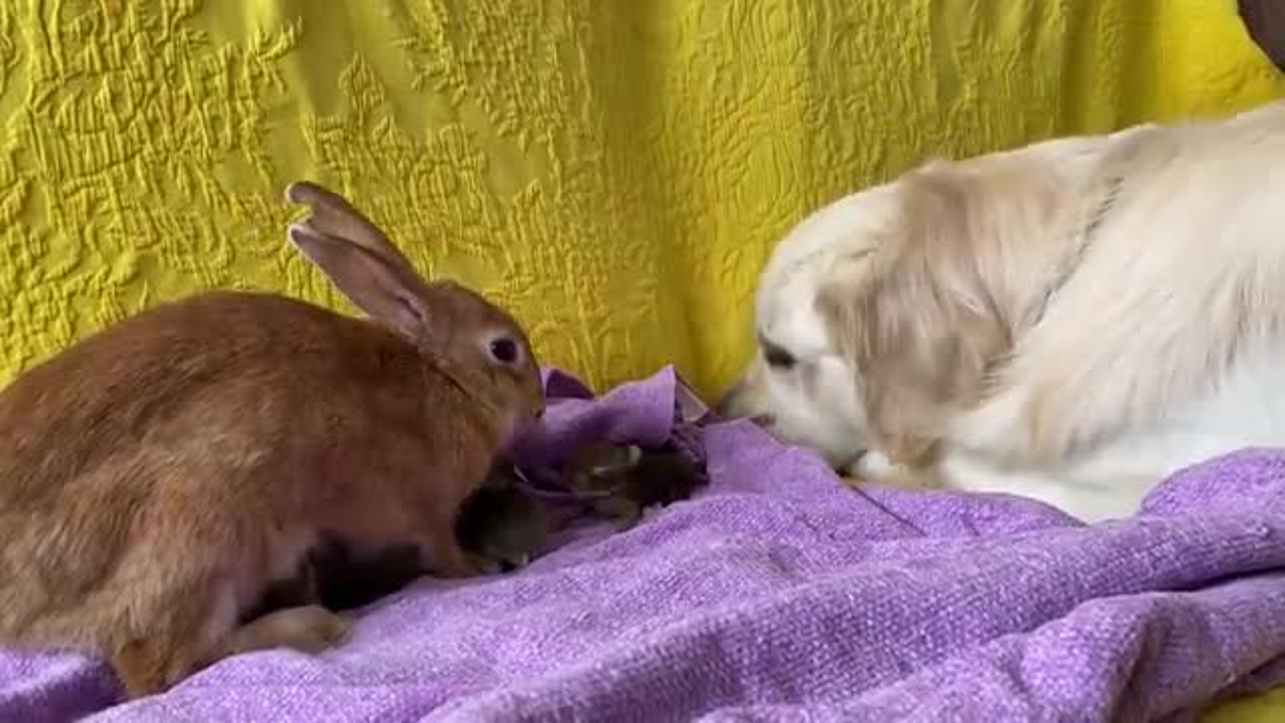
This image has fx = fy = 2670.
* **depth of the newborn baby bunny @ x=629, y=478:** 1.53 meters
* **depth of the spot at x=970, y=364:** 1.60 meters
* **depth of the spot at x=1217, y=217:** 1.54 meters
